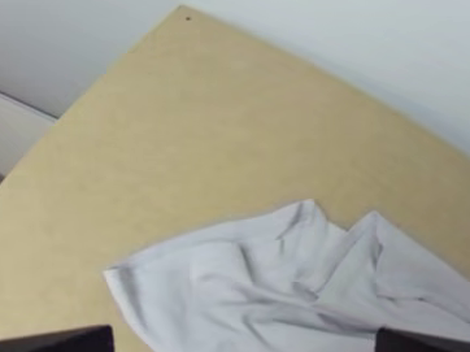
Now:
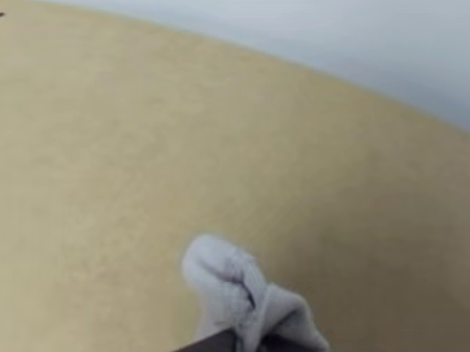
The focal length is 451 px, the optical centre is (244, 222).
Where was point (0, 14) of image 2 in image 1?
[188, 19]
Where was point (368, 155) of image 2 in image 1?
[377, 137]
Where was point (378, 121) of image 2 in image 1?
[386, 123]
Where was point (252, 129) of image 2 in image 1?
[322, 112]
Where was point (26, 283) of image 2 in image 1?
[216, 149]
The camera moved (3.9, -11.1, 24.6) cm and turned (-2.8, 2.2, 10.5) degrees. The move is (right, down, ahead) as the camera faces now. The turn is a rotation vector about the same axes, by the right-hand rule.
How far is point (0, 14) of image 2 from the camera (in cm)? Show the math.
In image 1: (188, 19)
Lens distortion: too large to triangulate
Depth by eye ≈ 27.1 cm
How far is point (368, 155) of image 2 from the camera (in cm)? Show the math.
In image 1: (377, 137)
Lens distortion: too large to triangulate
Depth by eye ≈ 26.9 cm
